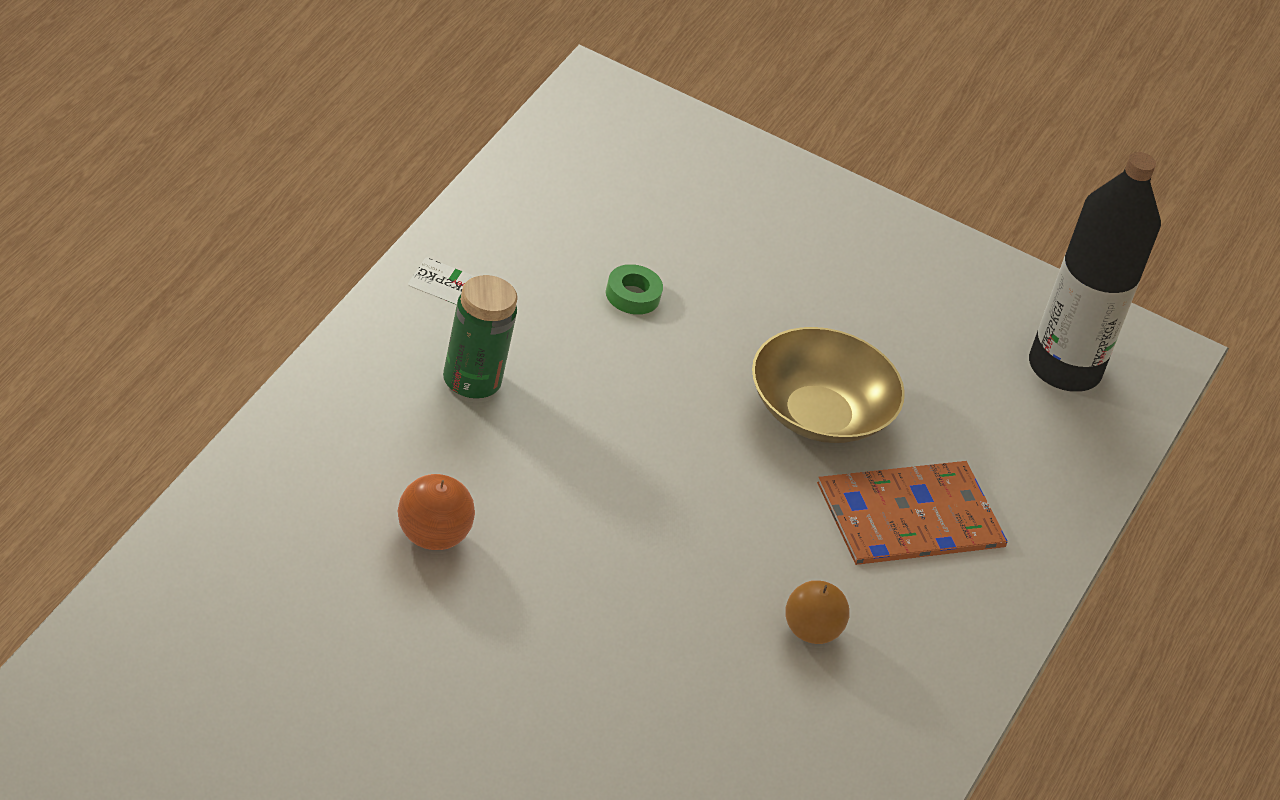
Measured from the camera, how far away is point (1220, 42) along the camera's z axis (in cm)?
593.3

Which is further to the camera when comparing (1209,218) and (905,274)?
(1209,218)

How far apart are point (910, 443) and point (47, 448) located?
1493 mm

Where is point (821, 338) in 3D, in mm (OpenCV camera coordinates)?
(203, -69, 3792)

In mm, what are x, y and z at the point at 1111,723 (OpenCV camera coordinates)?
(658, 452, 4730)

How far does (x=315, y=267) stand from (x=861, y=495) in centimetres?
163.1

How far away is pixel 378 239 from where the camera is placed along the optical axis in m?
5.166

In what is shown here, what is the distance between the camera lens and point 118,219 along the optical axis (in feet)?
16.705

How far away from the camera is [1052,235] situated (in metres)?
5.469

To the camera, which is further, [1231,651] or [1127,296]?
[1231,651]

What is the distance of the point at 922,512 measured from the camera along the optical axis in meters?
3.666

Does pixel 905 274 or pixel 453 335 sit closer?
pixel 453 335

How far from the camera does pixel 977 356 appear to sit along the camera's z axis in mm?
3877

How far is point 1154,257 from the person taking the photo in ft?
17.970

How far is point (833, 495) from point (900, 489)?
7.9cm

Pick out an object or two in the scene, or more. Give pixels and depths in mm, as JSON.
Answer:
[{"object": "jar", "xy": [480, 337], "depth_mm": 3606}, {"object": "bowl", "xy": [827, 384], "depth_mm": 3790}]

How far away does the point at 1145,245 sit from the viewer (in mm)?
3719

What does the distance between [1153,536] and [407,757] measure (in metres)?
1.979
